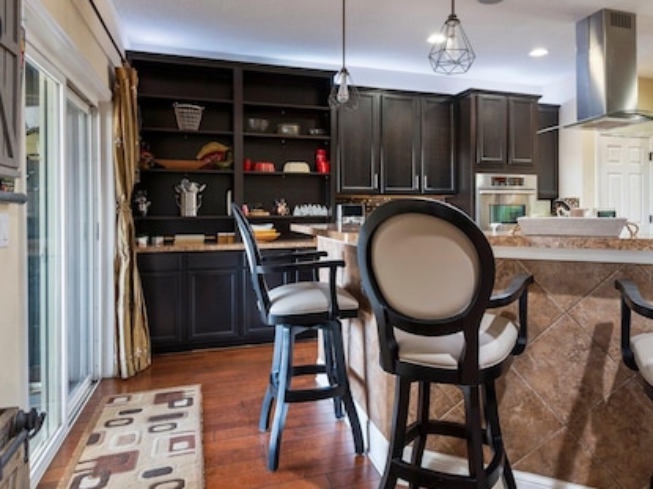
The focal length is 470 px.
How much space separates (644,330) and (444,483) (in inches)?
33.6

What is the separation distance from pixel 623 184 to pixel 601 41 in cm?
232

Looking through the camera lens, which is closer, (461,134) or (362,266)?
(362,266)

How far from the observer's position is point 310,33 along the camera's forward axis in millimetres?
4186

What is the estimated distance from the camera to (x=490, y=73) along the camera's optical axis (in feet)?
17.2

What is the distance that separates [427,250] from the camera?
1413 mm

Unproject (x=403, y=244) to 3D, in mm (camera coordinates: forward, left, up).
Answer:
(1440, -245, 2)

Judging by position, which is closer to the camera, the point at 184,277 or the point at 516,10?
the point at 516,10

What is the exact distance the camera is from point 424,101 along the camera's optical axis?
5.14 meters

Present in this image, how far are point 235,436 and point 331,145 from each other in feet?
9.93

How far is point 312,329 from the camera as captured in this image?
2493 mm

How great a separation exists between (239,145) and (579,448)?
379 centimetres

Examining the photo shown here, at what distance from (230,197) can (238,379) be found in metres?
1.95

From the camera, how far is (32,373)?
2.42 metres

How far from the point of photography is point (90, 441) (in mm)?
2666

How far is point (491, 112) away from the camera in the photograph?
5028 millimetres

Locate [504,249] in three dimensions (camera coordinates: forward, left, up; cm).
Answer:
(174, -69, -2)

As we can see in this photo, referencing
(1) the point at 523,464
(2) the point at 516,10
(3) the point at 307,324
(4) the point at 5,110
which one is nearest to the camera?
(4) the point at 5,110

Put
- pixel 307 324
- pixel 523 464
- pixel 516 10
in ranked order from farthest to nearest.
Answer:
pixel 516 10, pixel 307 324, pixel 523 464

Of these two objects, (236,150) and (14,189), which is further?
(236,150)

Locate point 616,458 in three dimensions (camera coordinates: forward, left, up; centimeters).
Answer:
(161, -104, -77)

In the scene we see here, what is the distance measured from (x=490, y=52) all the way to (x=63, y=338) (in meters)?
4.31

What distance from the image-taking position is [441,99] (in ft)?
17.0
